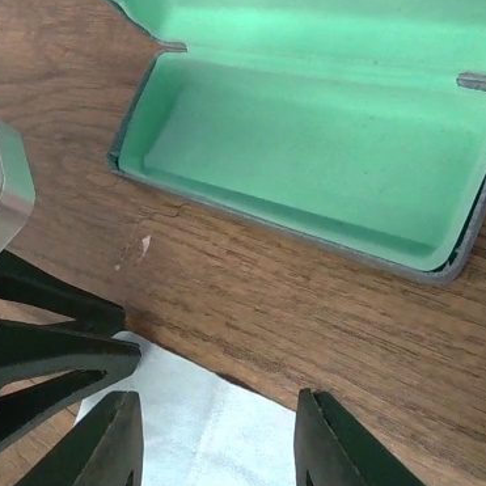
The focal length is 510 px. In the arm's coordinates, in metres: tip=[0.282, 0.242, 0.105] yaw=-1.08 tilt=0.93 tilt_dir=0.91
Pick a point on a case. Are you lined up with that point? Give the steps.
Case: pixel (326, 98)
Going straight down, the gripper lands at: (351, 431)
Offset right in the picture ≈ 0.004 m
Offset up in the picture ≈ 0.127 m
Picture right, in the arm's axes = (cos(yaw), sin(yaw)) = (cos(-1.08), sin(-1.08)) = (0.471, -0.882)
Picture up, in the arm's axes = (-sin(yaw), cos(yaw)) = (0.882, 0.471)
Move = offset right · picture right + offset up · picture up = 0.004 · (0.471, -0.882) + 0.127 · (0.882, 0.471) = (0.114, 0.056) m
Goal = tip + move = (0.282, 0.242) + (0.114, 0.056) = (0.396, 0.298) m
Length of the move = √(0.114² + 0.056²) = 0.127 m
Lined up (within 0.02 m)? 0.127 ≥ 0.02, so no
